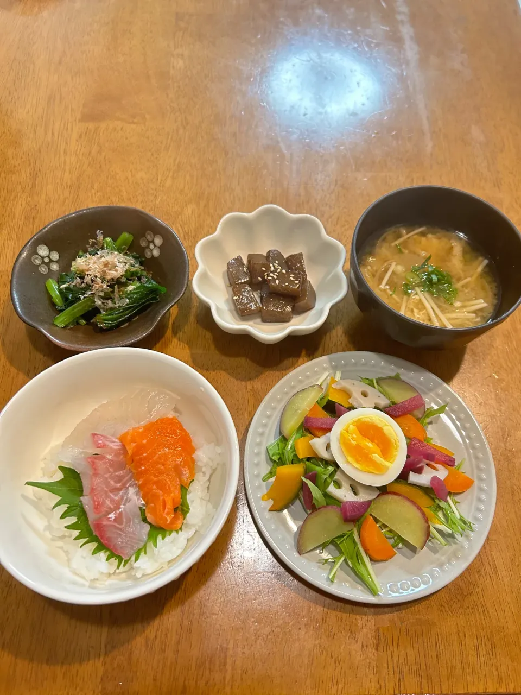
distance camera the white plate at x=405, y=563
Use cm.
=> 33.9 cm.
Find the distance between the white flower-shaped dish and the camera. Use cm.
=> 43.8 cm.
At what distance from the camera does the white fish sashimi slice at x=119, y=419 appear? Use cm.
=> 36.0 cm.
depth of the spot at pixel x=395, y=122
Use cm.
=> 52.6 cm.
What distance separates the spot at pixel x=119, y=479 from the camera? Use cm.
=> 33.2 cm.
what depth is the spot at pixel x=238, y=290 at
Use cm.
=> 40.6 cm.
The spot at pixel x=325, y=127: less than 30 cm from camera?
=> No.
